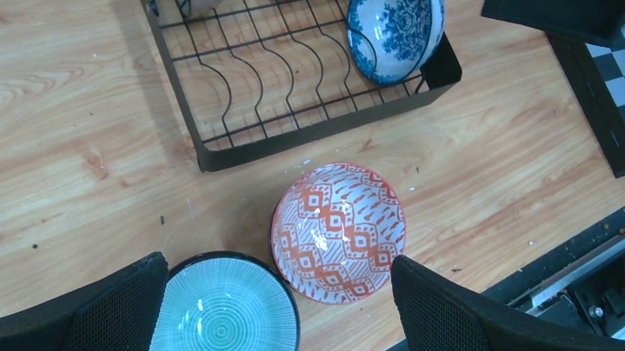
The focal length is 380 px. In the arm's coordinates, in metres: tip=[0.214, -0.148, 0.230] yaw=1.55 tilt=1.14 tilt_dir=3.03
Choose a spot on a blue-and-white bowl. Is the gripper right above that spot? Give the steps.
Blue-and-white bowl: at (394, 26)
Where the gripper would land: (240, 283)
Error right in the image ≈ 0.161 m
Error up in the image ≈ 0.291 m
Image right, in the arm's axes = (cos(yaw), sin(yaw)) = (cos(1.55), sin(1.55)) = (0.021, 1.000)
Image up, in the arm's axes = (-sin(yaw), cos(yaw)) = (-1.000, 0.021)
Move = error right * image right + error up * image up = 0.161 * (0.021, 1.000) + 0.291 * (-1.000, 0.021) = (-0.288, 0.167) m
New position = tip + move = (0.214, -0.148) + (-0.288, 0.167) = (-0.074, 0.019) m
Distance to move = sqrt((-0.288)^2 + 0.167^2) = 0.333 m
Lined up (within 0.02 m)? 0.333 >= 0.02, so no
